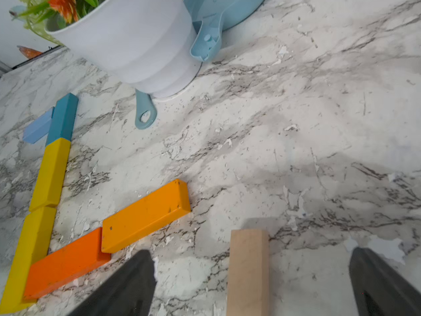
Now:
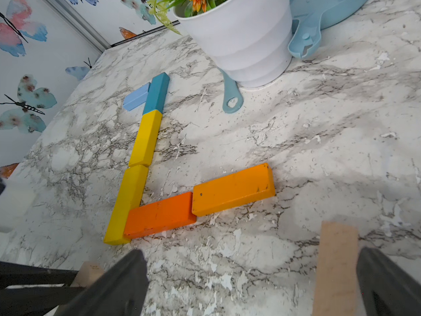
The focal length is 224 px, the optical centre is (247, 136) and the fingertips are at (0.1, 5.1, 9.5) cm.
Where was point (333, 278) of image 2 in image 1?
[243, 290]
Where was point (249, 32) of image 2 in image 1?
[138, 40]
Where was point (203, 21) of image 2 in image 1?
[77, 33]
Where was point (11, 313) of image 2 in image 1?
out of view
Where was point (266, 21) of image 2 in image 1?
[155, 25]
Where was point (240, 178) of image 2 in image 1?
[151, 201]
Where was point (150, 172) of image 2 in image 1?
[58, 213]
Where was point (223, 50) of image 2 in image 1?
[115, 61]
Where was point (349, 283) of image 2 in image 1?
[257, 291]
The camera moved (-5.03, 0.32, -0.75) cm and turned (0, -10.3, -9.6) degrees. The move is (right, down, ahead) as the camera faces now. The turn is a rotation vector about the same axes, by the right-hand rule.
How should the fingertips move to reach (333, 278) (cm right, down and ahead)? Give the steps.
Match in image 1: (243, 290)
Lens distortion: small
Corrected for the turn = (243, 290) rotated by (0, 10.3, 9.6) degrees = (257, 291)
Disparity in x = 257 - 333 = -76 px
Pixels from centre = 257 - 247 = 10 px
Depth = (focal length * move right - pixels from centre * move ahead) / disparity = (224 * (-5.03) - 10 * (-0.75)) / (-76) = (-1126.72 - (-7.5)) / (-76) = -1119.22 / (-76) = 14.7 cm
Right of the camera: about 5.7 cm
Down from the camera: about 8.7 cm
Offset = (right, down, depth) - fingertips = (5.7, 8.7, 14.7) - (0.1, 5.1, 9.5) = (5.6, 3.6, 5.2) cm
Between the fingers? no
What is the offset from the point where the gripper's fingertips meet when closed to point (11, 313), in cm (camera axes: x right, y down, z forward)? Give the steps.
Match in image 1: out of view, so can't triangulate
Depth by eye: about 14.3 cm
Right of the camera: about -15.1 cm
Down from the camera: about 10.6 cm
Offset = (right, down, depth) - fingertips = (-15.1, 10.6, 14.3) - (0.1, 5.1, 9.5) = (-15.2, 5.5, 4.8) cm
Between the fingers? no
